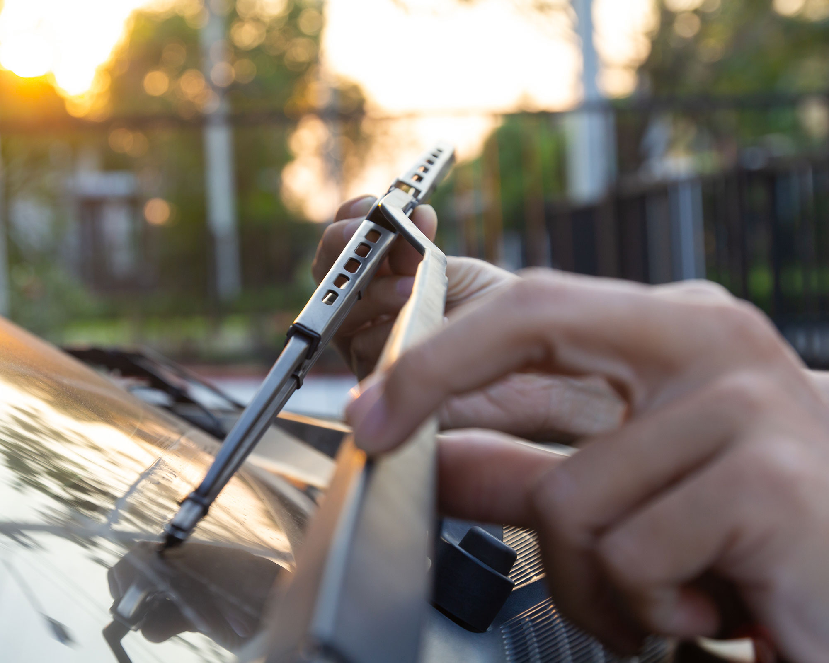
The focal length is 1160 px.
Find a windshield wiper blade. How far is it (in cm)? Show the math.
Position in the image: (318, 325)
Opposite edges: (166, 547), (444, 142)
Span in pixels = sqrt((444 - 166)^2 + (547 - 142)^2) = 491 px
Physical span ≈ 18.8 cm
Distance from the camera = focal length * physical span / span in pixels = 1160 * 18.8 / 491 = 44.4 cm
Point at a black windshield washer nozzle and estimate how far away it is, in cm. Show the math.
Position in the image: (472, 577)
Opposite edges: (466, 628), (478, 527)
Span in pixels = sqrt((478 - 466)^2 + (628 - 527)^2) = 102 px
Physical span ≈ 4.0 cm
Distance from the camera = focal length * physical span / span in pixels = 1160 * 4.0 / 102 = 45.5 cm
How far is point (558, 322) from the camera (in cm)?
34.1
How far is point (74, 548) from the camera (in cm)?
39.5
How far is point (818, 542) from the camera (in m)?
0.334
